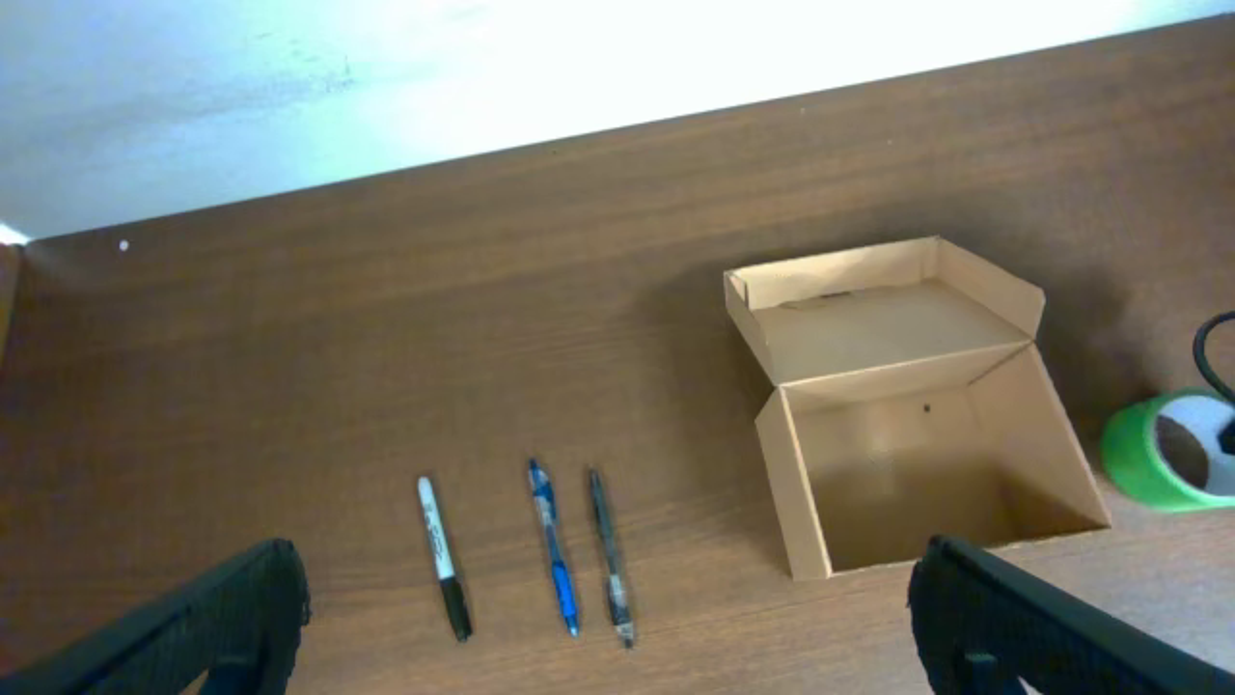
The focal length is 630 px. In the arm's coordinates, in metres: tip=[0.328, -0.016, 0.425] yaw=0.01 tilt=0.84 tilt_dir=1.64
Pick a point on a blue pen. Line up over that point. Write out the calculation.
Blue pen: pixel (543, 491)
Where the gripper would land: (648, 592)
Gap right in the image ≈ -0.088 m
Gap up in the image ≈ 0.080 m
Image right, in the arm's axes = (cos(yaw), sin(yaw)) = (cos(0.01), sin(0.01)) = (1.000, 0.010)
Image up, in the arm's axes = (-sin(yaw), cos(yaw)) = (-0.010, 1.000)
Move = gap right · image right + gap up · image up = -0.088 · (1.000, 0.010) + 0.080 · (-0.010, 1.000) = (-0.089, 0.079) m
New position = tip + move = (0.328, -0.016) + (-0.089, 0.079) = (0.239, 0.063) m
Distance to move = √((-0.089)² + 0.079²) = 0.119 m
Lined up before moving (within 0.02 m)? 0.119 ≥ 0.02, so no
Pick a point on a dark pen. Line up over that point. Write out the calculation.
Dark pen: pixel (614, 589)
Where the gripper would land: (648, 592)
Gap right in the image ≈ -0.027 m
Gap up in the image ≈ 0.002 m
Image right, in the arm's axes = (cos(yaw), sin(yaw)) = (cos(0.01), sin(0.01)) = (1.000, 0.010)
Image up, in the arm's axes = (-sin(yaw), cos(yaw)) = (-0.010, 1.000)
Move = gap right · image right + gap up · image up = -0.027 · (1.000, 0.010) + 0.002 · (-0.010, 1.000) = (-0.027, 0.002) m
New position = tip + move = (0.328, -0.016) + (-0.027, 0.002) = (0.301, -0.014) m
Distance to move = √((-0.027)² + 0.002²) = 0.027 m
Lined up before moving (within 0.02 m)? 0.027 ≥ 0.02, so no
